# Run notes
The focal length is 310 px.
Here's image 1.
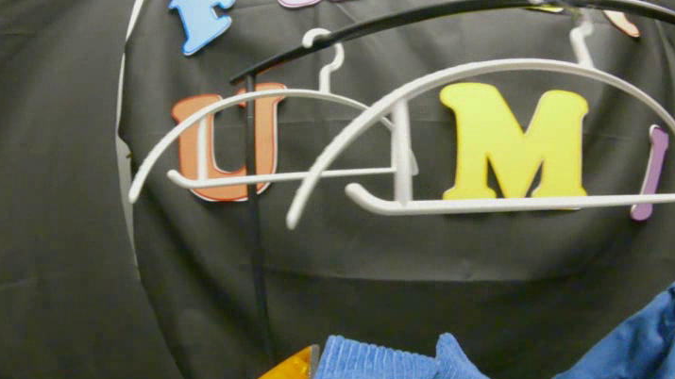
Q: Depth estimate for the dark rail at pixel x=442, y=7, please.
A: 7.6in
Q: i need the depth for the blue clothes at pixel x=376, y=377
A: 3.6in
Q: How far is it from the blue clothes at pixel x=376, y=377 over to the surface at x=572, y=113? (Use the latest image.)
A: 25.8in
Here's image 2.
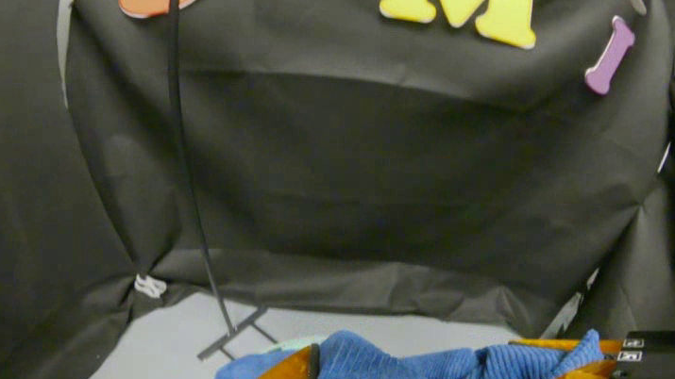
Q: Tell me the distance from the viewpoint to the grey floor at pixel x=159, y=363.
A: 23.7in
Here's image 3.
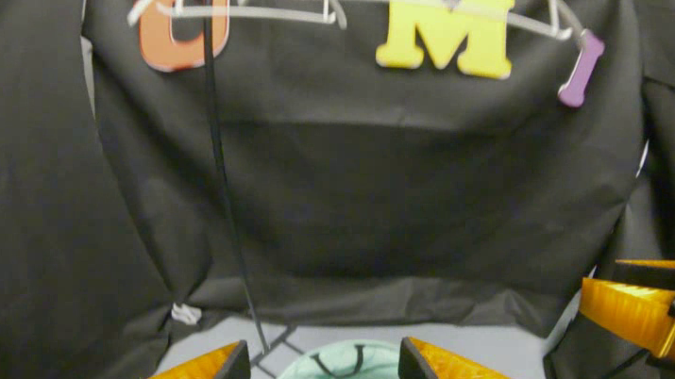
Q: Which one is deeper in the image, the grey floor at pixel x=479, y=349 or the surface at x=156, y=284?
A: The surface at x=156, y=284
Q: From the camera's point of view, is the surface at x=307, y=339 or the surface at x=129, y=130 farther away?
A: The surface at x=307, y=339
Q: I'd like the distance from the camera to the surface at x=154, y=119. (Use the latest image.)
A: 25.8in
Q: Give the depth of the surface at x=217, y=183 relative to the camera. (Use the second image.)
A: 25.6in
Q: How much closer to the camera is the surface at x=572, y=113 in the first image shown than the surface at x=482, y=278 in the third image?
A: 11.2in
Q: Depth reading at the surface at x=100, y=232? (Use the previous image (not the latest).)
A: 25.1in
